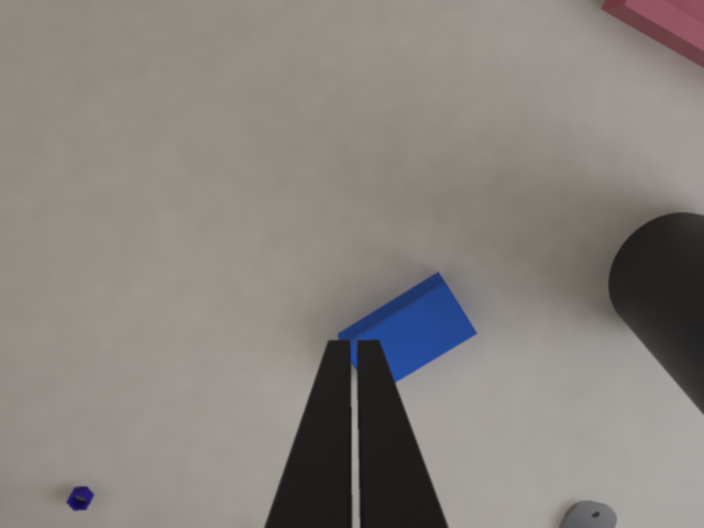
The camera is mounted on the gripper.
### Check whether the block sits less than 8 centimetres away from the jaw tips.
No

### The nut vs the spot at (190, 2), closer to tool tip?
The spot at (190, 2)

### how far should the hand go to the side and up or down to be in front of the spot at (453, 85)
Right: 4 centimetres, then up: 2 centimetres

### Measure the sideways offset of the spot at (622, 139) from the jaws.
Right: 11 centimetres

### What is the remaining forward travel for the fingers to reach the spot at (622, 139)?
Around 15 centimetres

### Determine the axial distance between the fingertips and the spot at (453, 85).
Around 15 centimetres

